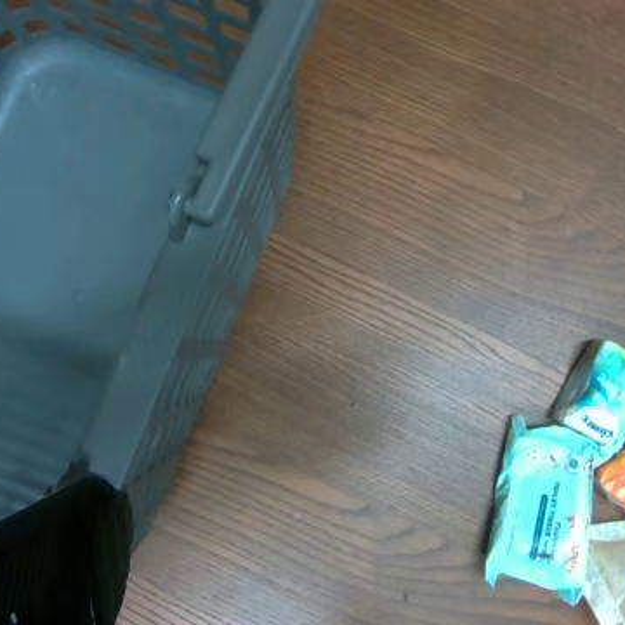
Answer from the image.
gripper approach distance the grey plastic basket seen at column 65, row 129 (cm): 37.2
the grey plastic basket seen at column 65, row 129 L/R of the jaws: left
